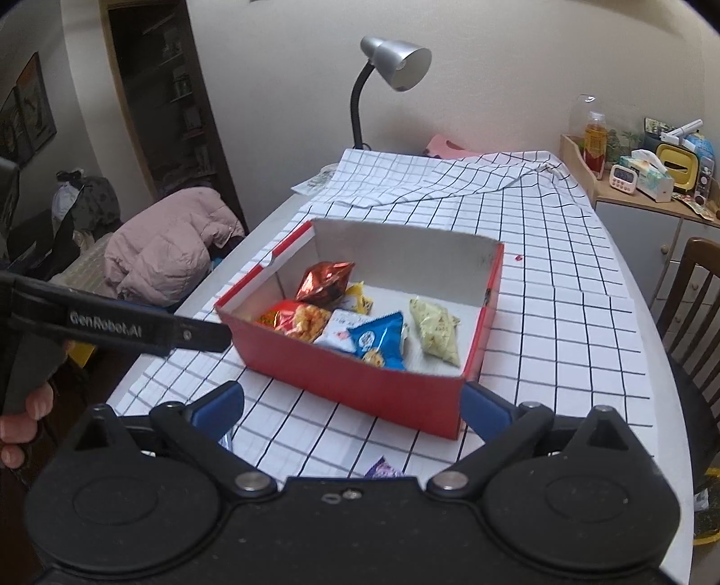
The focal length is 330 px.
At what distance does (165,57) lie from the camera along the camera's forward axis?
2096 mm

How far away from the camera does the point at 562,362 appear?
34.5 centimetres

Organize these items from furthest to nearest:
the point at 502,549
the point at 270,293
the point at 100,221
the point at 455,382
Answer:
the point at 100,221 > the point at 270,293 > the point at 455,382 > the point at 502,549

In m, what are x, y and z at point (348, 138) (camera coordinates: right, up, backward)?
(-0.020, 0.571, -1.043)

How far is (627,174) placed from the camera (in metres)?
0.585

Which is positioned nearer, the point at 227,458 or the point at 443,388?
the point at 227,458

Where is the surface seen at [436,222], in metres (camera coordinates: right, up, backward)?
(0.165, 0.167, -0.642)

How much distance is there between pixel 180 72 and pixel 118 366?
8.767ft

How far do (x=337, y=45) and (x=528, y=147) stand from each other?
2.261 feet

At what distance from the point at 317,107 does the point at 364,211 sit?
562mm

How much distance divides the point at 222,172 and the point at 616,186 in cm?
284.8

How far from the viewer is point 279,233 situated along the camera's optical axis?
27.79 inches

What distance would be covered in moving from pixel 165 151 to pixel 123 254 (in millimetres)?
2613

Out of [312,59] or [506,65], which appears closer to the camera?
[506,65]

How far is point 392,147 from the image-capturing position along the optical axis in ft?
3.380

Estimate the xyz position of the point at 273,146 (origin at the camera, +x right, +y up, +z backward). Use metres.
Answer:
(-0.303, 0.601, -1.137)

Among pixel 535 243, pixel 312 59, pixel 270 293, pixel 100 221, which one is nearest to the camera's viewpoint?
pixel 270 293

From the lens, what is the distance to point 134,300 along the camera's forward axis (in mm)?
1004

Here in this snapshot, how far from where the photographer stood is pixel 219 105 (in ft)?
3.519

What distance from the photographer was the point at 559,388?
31.9cm

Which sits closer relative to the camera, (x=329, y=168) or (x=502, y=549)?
(x=502, y=549)

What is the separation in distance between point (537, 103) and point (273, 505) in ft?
3.675

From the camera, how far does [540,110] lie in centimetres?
77.7
